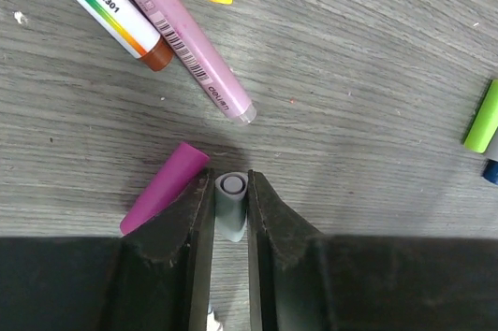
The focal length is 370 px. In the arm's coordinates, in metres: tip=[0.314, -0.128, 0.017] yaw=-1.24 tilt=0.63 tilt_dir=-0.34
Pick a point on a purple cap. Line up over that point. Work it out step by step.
Purple cap: at (186, 162)
Going straight down, the gripper lands at: (224, 173)
Gap right in the image ≈ -0.020 m
Gap up in the image ≈ 0.015 m
Image right, in the arm's axes = (cos(yaw), sin(yaw)) = (cos(-1.24), sin(-1.24)) = (0.325, -0.946)
Image up, in the arm's axes = (-sin(yaw), cos(yaw)) = (0.946, 0.325)
Move = gap right × image right + gap up × image up = -0.020 × (0.325, -0.946) + 0.015 × (0.946, 0.325) = (0.008, 0.024) m
New position = tip + move = (0.314, -0.128) + (0.008, 0.024) = (0.322, -0.104) m
Length of the move = √(0.008² + 0.024²) = 0.025 m
Lined up to begin with (within 0.02 m)? 0.025 ≥ 0.02, so no
